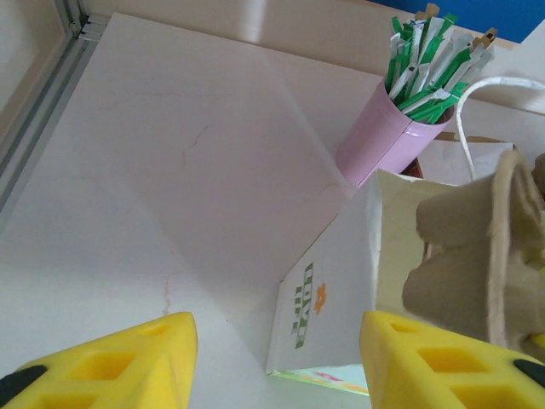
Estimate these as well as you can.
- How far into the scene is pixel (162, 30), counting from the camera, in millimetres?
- 603 millimetres
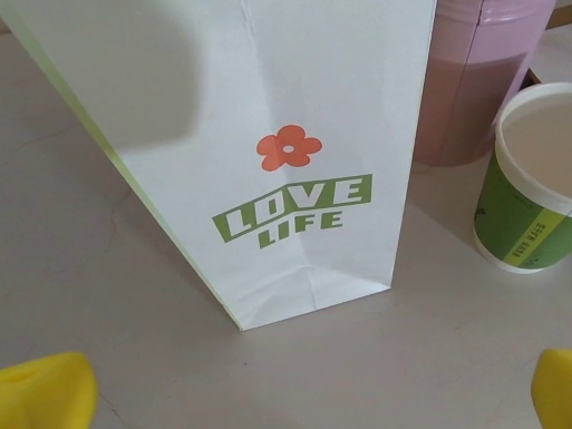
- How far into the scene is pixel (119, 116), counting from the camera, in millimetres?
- 134 millimetres
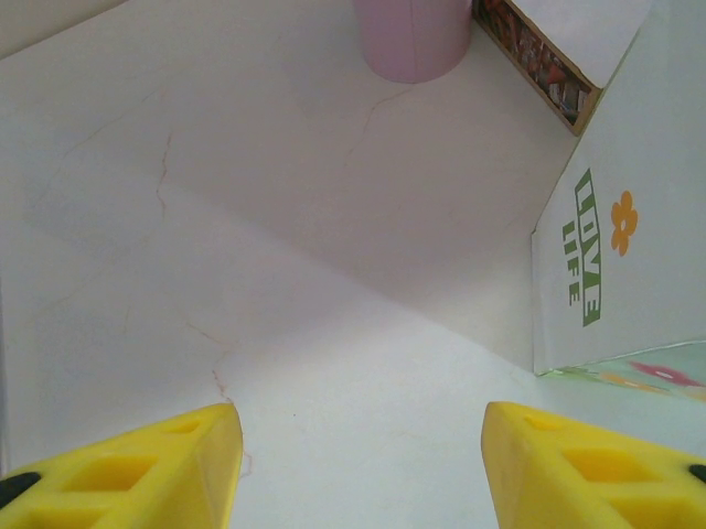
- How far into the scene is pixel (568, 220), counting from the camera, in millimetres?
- 244 millimetres
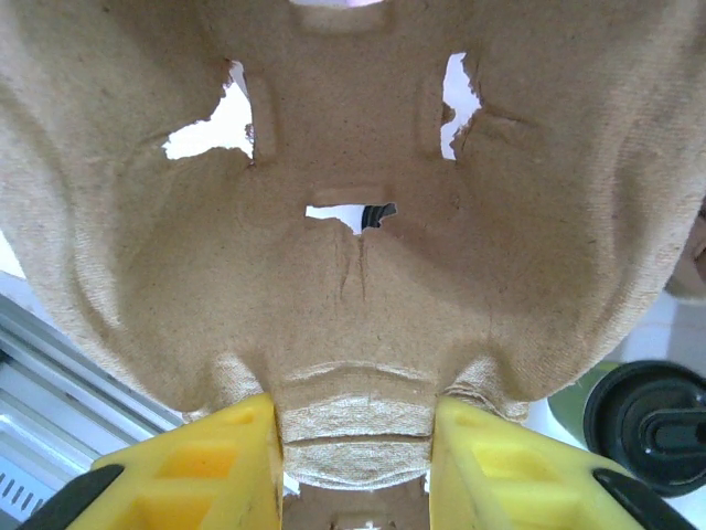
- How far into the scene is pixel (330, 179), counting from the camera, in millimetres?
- 95 millimetres
